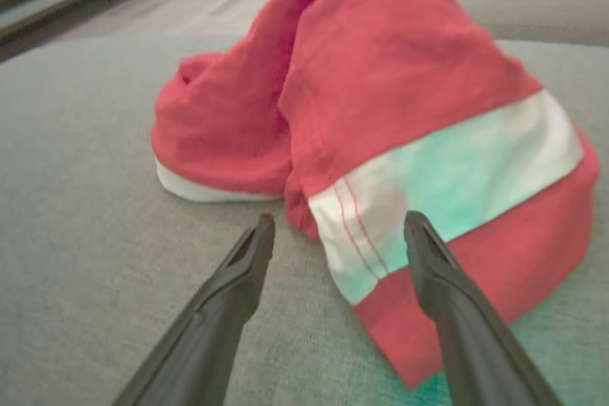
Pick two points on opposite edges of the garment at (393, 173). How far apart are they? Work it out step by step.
Actual size ≈ 15.4 cm
Edges: (247, 34), (533, 306)
Size in the image = √((533 - 247)² + (306 - 34)²) = 395 px
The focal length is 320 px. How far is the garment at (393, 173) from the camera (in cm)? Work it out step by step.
Distance from the camera = focal length · actual size / size in the image = 320 · 15.4 / 395 = 12.5 cm
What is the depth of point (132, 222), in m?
0.17
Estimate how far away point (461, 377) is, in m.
0.06
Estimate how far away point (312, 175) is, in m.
0.12
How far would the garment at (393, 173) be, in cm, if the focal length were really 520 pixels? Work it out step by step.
Distance from the camera = focal length · actual size / size in the image = 520 · 15.4 / 395 = 20.3 cm
